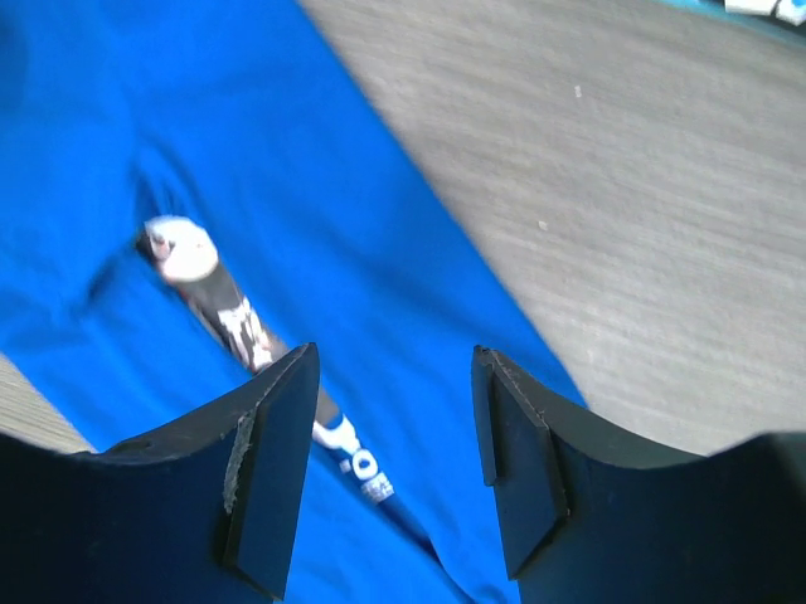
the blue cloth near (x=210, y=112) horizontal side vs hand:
Left
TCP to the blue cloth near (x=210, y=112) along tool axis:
0.14 m
